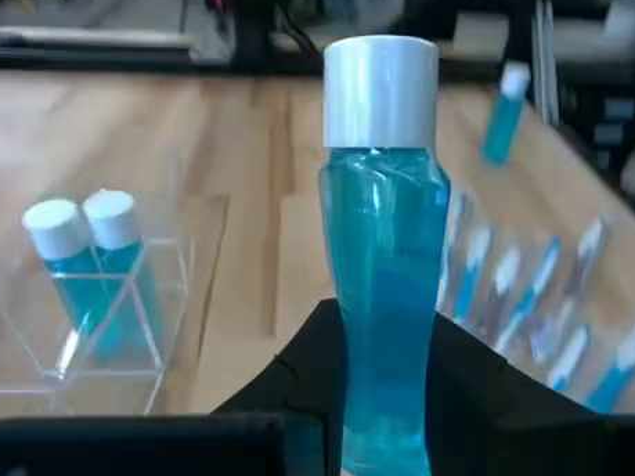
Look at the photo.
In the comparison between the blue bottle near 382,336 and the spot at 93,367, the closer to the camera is the blue bottle near 382,336.
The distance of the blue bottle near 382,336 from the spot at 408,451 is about 2.8 centimetres.
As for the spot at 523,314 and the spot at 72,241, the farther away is the spot at 523,314.
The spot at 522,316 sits 29.8 centimetres from the camera.
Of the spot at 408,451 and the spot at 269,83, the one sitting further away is the spot at 269,83.
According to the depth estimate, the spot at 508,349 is 27.7 centimetres from the camera.
